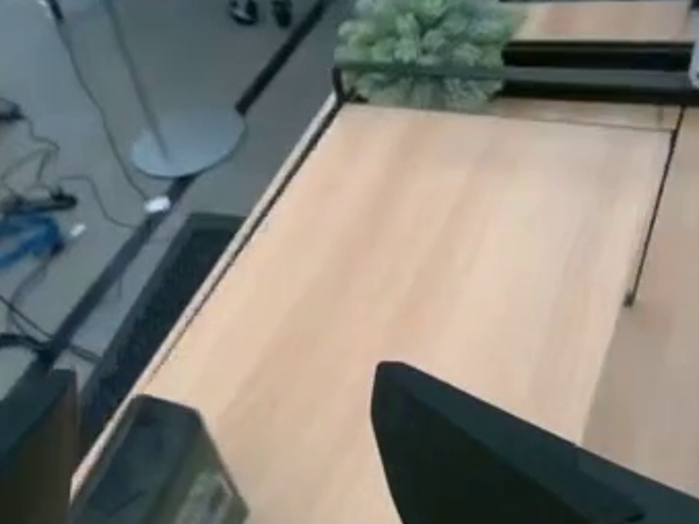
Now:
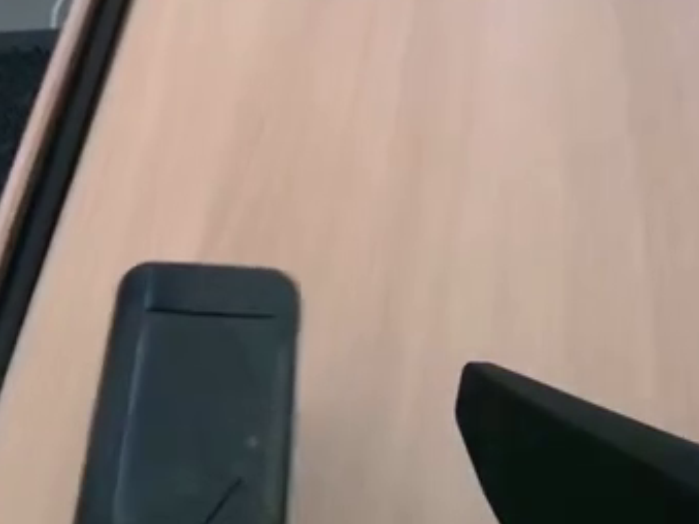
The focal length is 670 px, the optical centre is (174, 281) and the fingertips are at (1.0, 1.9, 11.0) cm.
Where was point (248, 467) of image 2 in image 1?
[147, 486]
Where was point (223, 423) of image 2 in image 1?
[144, 468]
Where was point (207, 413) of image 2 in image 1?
[139, 463]
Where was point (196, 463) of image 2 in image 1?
[128, 481]
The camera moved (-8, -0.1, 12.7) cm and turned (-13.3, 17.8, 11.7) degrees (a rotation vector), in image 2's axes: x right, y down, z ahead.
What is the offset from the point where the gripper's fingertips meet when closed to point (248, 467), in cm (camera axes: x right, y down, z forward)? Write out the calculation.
Match in image 1: (147, 486)
Lens distortion: small
With the camera's turn undone = (147, 486) rotated by (13.3, -17.8, -11.7) degrees = (-37, 353)
Disparity in x = -37 − 248 = -285 px
Pixels from centre = -37 − 174 = -211 px
Depth = (focal length × move right − pixels from centre × move ahead) ÷ disparity = (670 × (-8) − (-211) × 12.7) ÷ (-285) = (-5360 − (-2679.7)) ÷ (-285) = -2680.3 ÷ (-285) = 9.4 cm
Right of the camera = (x − centre x) × depth ÷ focal length = (248 − 174) × 9.4 ÷ 670 = 1.0 cm
Down from the camera = (y − centre y) × depth ÷ focal length = (467 − 281) × 9.4 ÷ 670 = 2.6 cm
Offset = (right, down, depth) − fingertips = (1.0, 2.6, 9.4) − (1.0, 1.9, 11.0) = (0.0, 0.7, -1.6) cm
Would the fingertips close on that exact spot? yes
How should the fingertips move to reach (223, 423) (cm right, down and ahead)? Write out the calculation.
Match in image 1: (144, 468)
Lens distortion: small
With the camera's turn undone = (144, 468) rotated by (13.3, -17.8, -11.7) degrees = (-44, 337)
Disparity in x = -44 − 223 = -267 px
Pixels from centre = -44 − 174 = -218 px
Depth = (focal length × move right − pixels from centre × move ahead) ÷ disparity = (670 × (-8) − (-218) × 12.7) ÷ (-267) = (-5360 − (-2768.6)) ÷ (-267) = -2591.4 ÷ (-267) = 9.7 cm
Right of the camera = (x − centre x) × depth ÷ focal length = (223 − 174) × 9.7 ÷ 670 = 0.7 cm
Down from the camera = (y − centre y) × depth ÷ focal length = (423 − 281) × 9.7 ÷ 670 = 2.1 cm
Offset = (right, down, depth) − fingertips = (0.7, 2.1, 9.7) − (1.0, 1.9, 11.0) = (-0.3, 0.2, -1.3) cm
Would the fingertips close on that exact spot? yes
